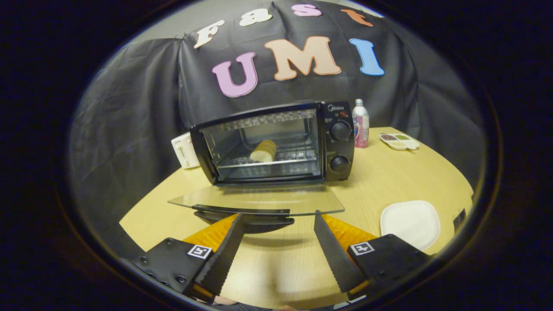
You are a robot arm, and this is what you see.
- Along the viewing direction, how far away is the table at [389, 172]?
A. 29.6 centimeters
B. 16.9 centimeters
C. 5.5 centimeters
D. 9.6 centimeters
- A
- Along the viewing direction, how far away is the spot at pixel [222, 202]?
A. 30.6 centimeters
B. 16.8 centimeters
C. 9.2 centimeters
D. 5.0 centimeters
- A
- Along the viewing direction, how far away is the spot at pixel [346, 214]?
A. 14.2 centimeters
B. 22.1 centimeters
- B
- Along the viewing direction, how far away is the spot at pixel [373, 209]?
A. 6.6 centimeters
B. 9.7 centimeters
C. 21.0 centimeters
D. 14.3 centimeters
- C
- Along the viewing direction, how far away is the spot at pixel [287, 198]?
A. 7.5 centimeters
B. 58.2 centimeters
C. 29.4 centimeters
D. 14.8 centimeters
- C
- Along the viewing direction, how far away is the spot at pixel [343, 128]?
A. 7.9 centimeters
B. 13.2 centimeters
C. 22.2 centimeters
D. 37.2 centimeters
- C
